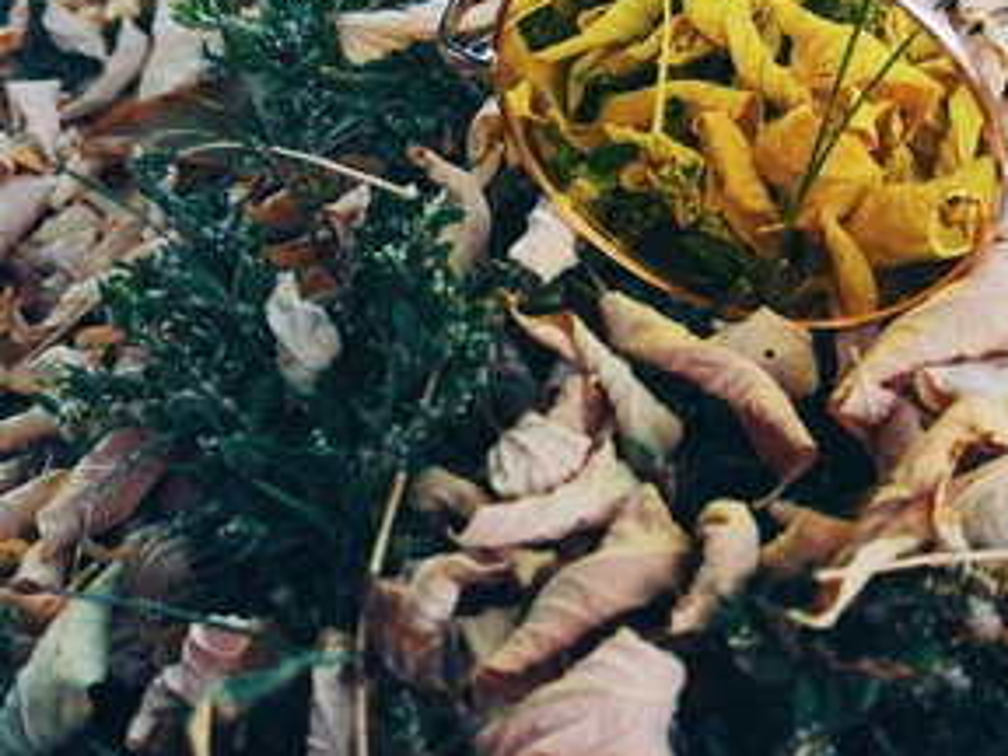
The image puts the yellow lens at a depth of 8.8 inches.
